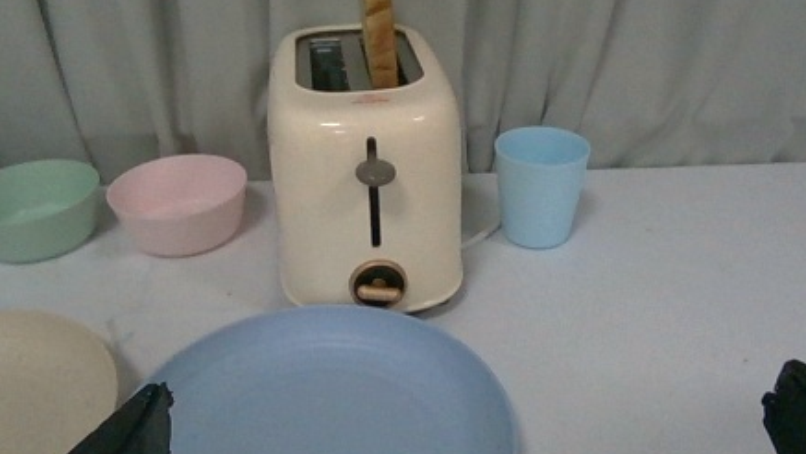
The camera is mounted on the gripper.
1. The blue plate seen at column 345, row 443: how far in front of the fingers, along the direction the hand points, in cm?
23.4
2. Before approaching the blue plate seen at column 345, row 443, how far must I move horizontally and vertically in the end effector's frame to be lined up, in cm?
left 2.9 and down 26.0
